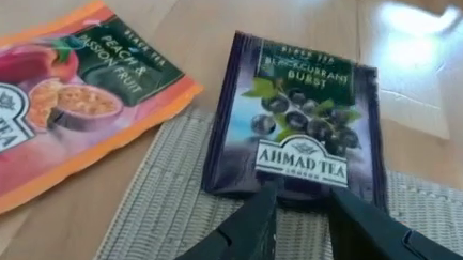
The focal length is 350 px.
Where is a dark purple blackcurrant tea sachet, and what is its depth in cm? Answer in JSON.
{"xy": [295, 118], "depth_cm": 12.9}
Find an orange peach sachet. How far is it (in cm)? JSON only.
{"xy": [45, 87], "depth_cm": 11.8}
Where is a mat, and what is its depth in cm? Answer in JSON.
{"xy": [302, 258], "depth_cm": 10.3}
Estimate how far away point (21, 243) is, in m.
0.09
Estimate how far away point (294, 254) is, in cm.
10.3
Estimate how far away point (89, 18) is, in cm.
14.4
